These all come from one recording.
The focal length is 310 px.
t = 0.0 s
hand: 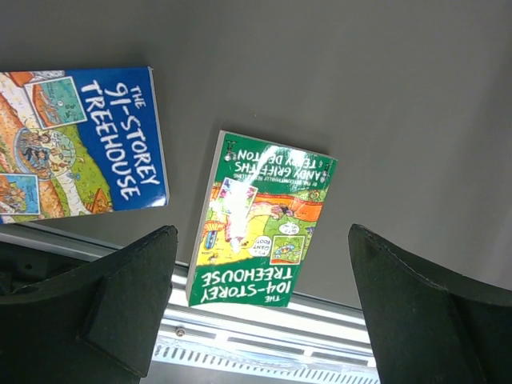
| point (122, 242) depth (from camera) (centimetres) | 34.6 |
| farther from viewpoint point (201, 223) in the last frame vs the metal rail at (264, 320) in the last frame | metal rail at (264, 320) in the last frame |
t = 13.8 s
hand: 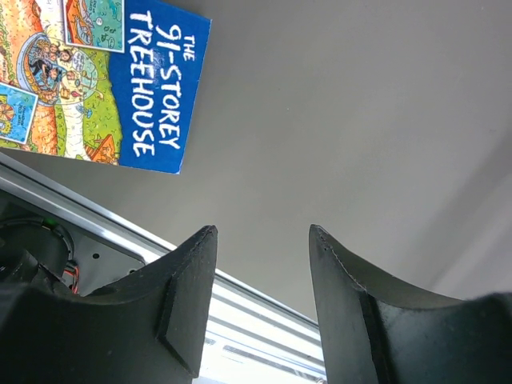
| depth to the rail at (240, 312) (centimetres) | 40.9 |
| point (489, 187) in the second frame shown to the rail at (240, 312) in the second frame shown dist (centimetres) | 43.5 |
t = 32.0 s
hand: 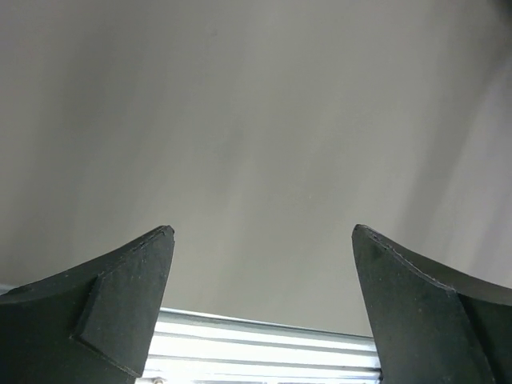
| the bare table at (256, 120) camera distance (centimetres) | 34.3 |
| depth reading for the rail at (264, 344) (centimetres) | 42.3 |
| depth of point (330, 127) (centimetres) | 38.0 |
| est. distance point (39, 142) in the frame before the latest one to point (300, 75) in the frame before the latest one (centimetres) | 23.8 |
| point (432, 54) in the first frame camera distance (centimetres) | 35.3 |
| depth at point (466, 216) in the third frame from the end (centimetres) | 44.2 |
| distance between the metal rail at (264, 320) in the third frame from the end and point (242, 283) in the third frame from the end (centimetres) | 9.0 |
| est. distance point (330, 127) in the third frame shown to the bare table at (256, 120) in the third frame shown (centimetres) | 9.7 |
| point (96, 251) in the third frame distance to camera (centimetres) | 31.2 |
